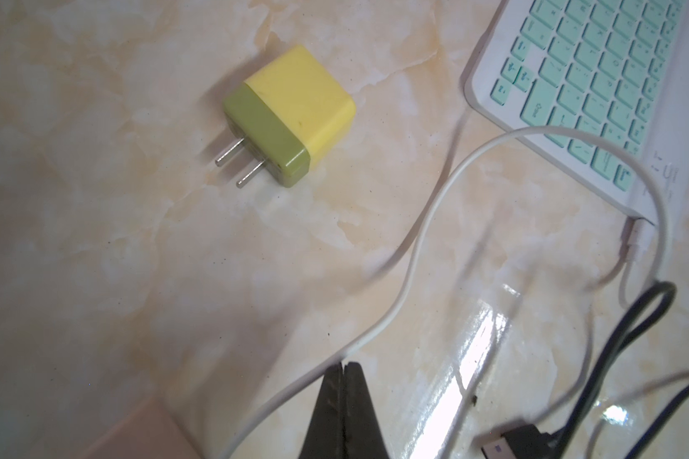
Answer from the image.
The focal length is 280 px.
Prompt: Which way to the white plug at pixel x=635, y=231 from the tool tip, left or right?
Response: Right.

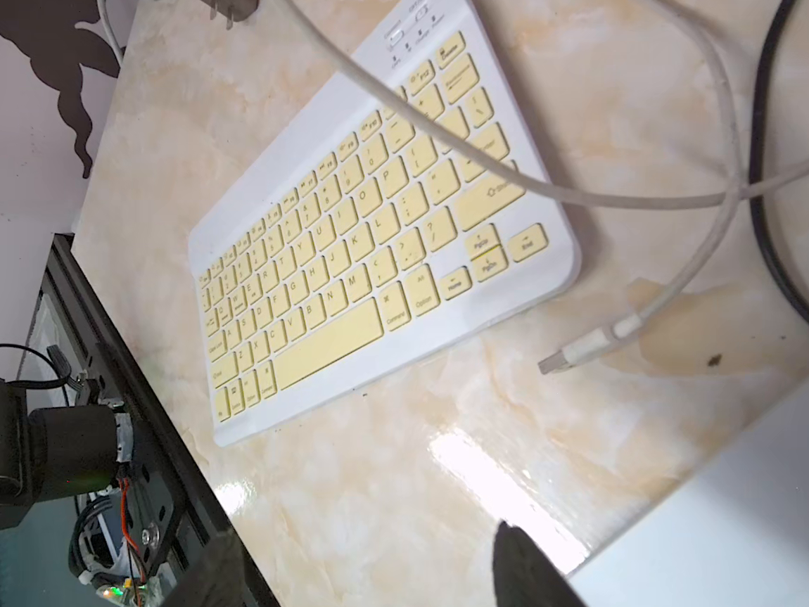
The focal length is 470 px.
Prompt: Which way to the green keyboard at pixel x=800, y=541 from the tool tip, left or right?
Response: Right.

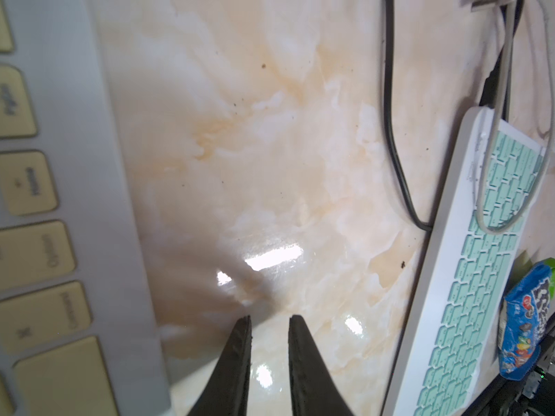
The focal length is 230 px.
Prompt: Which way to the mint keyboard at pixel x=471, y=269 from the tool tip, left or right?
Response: Right.

